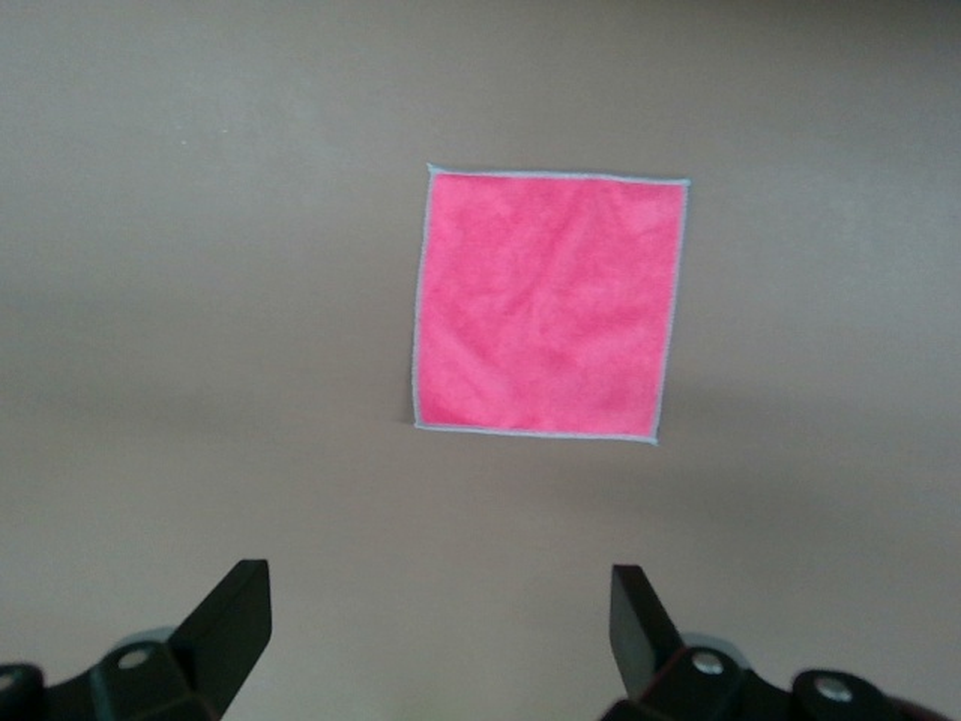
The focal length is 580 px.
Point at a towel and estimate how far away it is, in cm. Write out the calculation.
Location: (548, 278)
Opposite edges: (539, 434), (557, 174)
Size in the image = √((557 − 539)² + (434 − 174)²) = 261 px
Real size ≈ 23.7 cm
Depth = focal length × real size / size in the image = 580 × 23.7 / 261 = 52.7 cm
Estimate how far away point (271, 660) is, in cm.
60.7
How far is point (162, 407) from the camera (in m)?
0.557
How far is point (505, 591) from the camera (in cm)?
58.4
